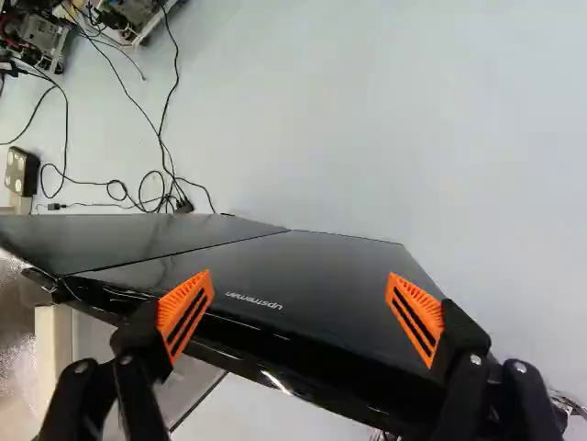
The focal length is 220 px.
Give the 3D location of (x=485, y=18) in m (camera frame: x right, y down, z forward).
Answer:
(0.651, -0.750, 0.749)

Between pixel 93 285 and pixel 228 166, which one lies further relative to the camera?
pixel 228 166

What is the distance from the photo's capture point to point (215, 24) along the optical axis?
1095 mm

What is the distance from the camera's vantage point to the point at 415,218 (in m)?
0.862

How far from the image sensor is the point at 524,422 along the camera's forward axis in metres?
0.078

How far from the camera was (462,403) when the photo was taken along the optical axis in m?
0.085

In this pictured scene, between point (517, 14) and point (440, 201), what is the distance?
693 millimetres

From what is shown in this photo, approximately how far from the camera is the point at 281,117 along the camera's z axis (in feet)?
3.330

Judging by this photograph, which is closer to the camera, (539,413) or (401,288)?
(539,413)

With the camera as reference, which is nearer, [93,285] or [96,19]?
[93,285]

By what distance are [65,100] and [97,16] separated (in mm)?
805

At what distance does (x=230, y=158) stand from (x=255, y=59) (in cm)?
47.6

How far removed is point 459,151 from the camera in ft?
2.633

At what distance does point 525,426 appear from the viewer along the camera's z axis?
7.7 centimetres

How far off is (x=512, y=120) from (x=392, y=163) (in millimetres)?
407

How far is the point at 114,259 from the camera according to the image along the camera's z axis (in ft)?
1.018

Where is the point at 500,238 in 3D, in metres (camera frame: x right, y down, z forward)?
(0.705, 0.032, 0.778)

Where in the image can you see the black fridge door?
[321, 270]
